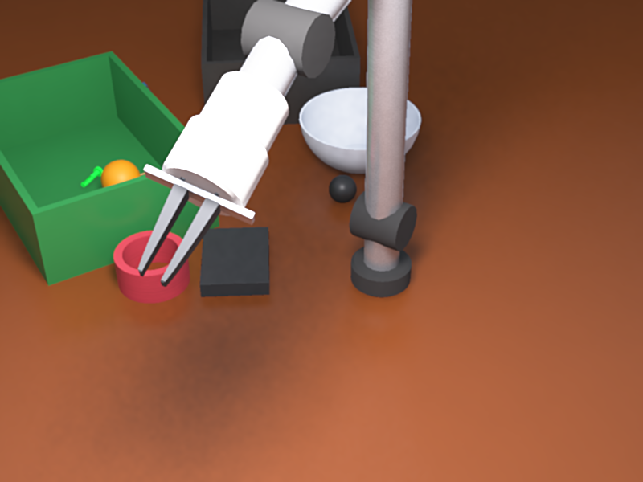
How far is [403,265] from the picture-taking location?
130.7 cm

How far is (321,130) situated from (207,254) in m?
0.357

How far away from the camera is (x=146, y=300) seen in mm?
1297

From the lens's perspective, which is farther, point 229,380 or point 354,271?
point 354,271

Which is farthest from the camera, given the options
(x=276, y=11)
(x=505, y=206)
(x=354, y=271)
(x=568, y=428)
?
(x=505, y=206)

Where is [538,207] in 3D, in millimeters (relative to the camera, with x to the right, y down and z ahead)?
(327, -50, 1472)

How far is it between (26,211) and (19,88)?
1.155ft

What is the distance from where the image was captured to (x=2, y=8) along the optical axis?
203.3 centimetres

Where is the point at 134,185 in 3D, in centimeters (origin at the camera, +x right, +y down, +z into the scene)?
(-25.2, -7.4, 131.5)

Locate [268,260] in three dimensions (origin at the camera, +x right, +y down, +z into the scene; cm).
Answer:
(-7.3, 2.7, 133.5)

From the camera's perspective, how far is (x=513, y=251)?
1.387 meters

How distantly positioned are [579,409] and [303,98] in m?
0.735

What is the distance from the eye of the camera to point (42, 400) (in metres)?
1.162

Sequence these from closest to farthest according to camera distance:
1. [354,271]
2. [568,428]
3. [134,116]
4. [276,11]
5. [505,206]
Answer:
[276,11] < [568,428] < [354,271] < [505,206] < [134,116]

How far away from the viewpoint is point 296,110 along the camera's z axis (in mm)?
1649

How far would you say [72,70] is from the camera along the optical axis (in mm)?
1587

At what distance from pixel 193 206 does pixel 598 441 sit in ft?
2.082

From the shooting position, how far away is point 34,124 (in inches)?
63.11

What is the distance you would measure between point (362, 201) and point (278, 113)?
39.1cm

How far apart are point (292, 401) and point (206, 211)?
0.381 meters

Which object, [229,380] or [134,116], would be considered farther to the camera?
[134,116]

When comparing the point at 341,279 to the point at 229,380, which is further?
the point at 341,279

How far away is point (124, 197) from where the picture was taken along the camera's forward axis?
4.318ft
